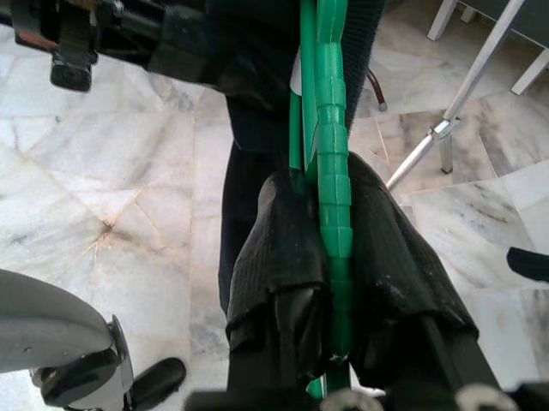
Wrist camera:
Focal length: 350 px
**how about point <507, 119>, is it farther than 53 centimetres from the camera**
Yes

**Hey, which is nearer the camera, point <58, 360> or point <172, 90>?**
Point <58, 360>

**How far is point <510, 153> located from point <507, 119>? Answer in cm.**
15.9 centimetres

**At what distance from the camera does point <527, 295> appear? Answer in cm.**
85.0 centimetres

**I'm trying to tell which is farther from the camera, point <510, 153> or point <33, 372>.**
Point <510, 153>

